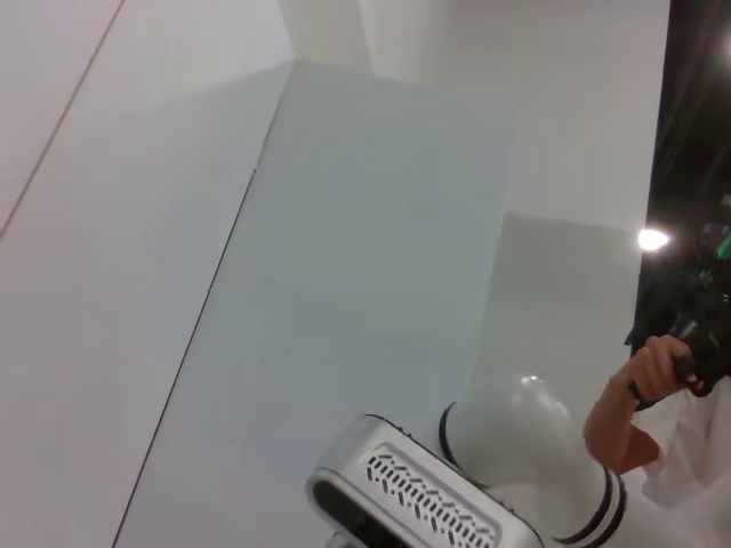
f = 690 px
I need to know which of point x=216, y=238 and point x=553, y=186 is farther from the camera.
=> Looks like point x=553, y=186.
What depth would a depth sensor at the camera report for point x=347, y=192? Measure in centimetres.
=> Point x=347, y=192 sits about 108.0cm away.
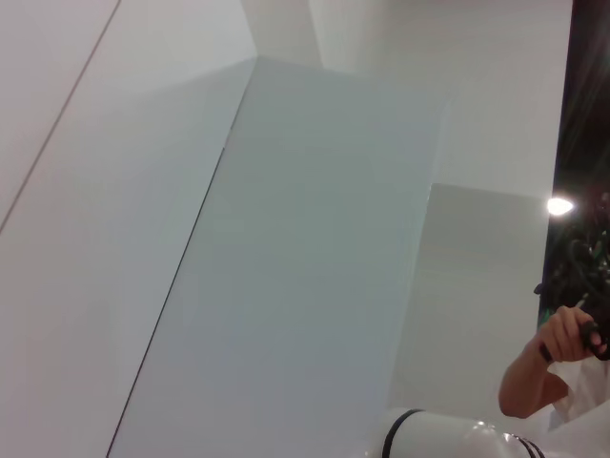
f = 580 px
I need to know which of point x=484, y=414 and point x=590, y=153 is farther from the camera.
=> Looks like point x=590, y=153.
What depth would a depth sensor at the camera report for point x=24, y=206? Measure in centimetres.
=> Point x=24, y=206 sits about 63.9cm away.
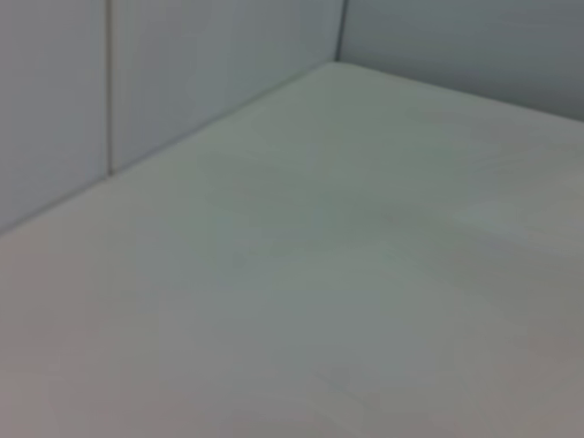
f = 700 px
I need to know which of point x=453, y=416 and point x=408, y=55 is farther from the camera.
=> Looks like point x=408, y=55.
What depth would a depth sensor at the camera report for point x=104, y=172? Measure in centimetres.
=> Point x=104, y=172 sits about 45.6cm away.
